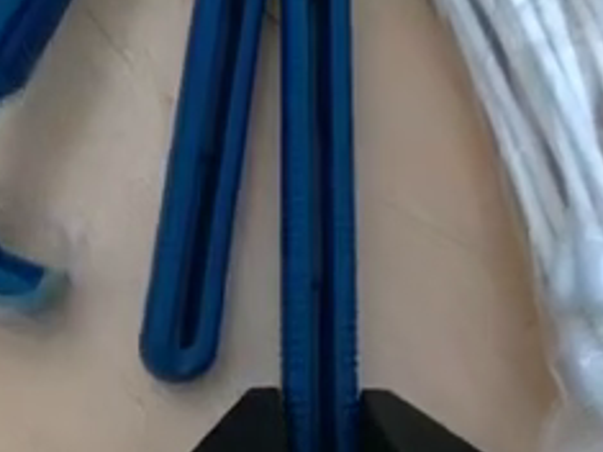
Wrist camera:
Operator: Along the viewing direction, how far away is pixel column 34, row 342? A rough figure will do. Spell it out.
Robot: One hundred fourteen millimetres.
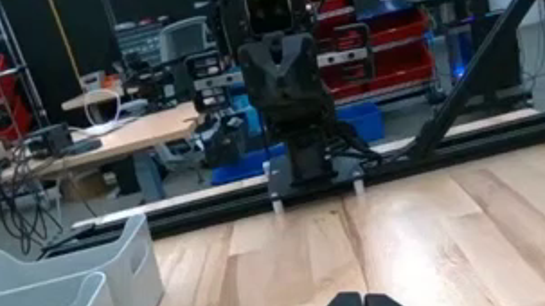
Operator: Along the viewing direction, how far away is pixel column 490, row 180? A rough figure will do. Spell it out.
Robot: Six hundred sixty-two millimetres.
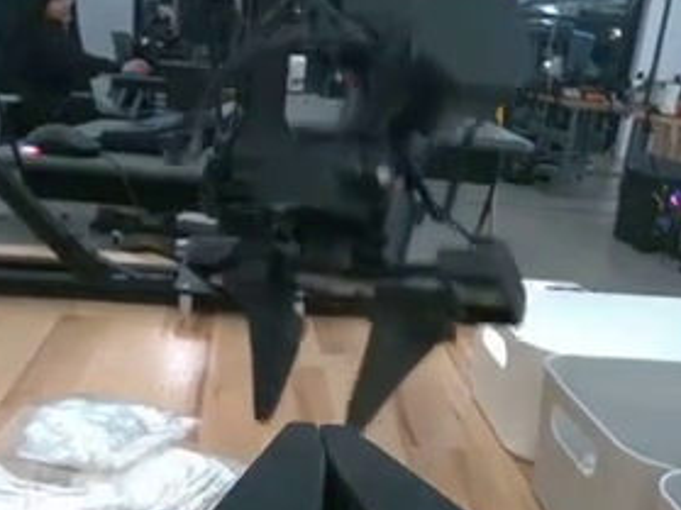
Operator: Along the viewing direction, how far away is pixel column 3, row 489? A rough figure will do. Spell it out.
Robot: Three hundred fifty-seven millimetres.
